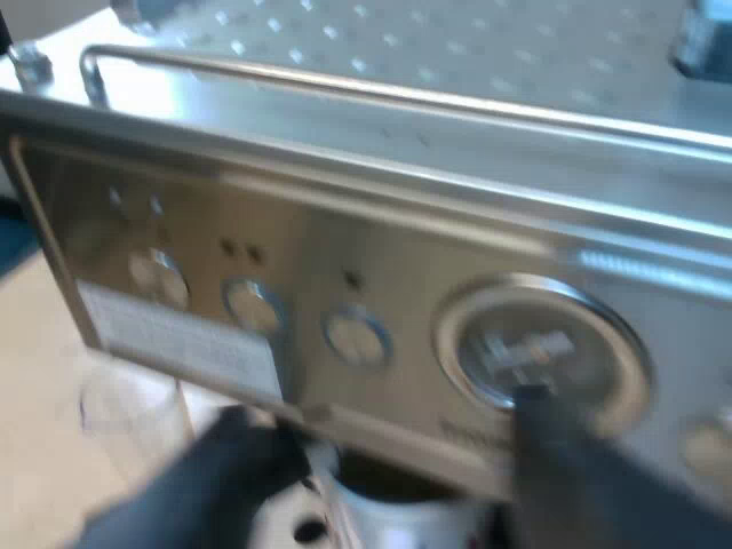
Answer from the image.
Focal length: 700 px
- Which is further off, the metal rail @ (343,92) or the label @ (172,332)?
- the label
- How far does the camera sit from the gauge @ (538,349), in cm?
- about 15.1cm
- What's the camera-distance offset of the spot at (335,509) beyond the spot at (267,172), in cm?
- about 14.2cm
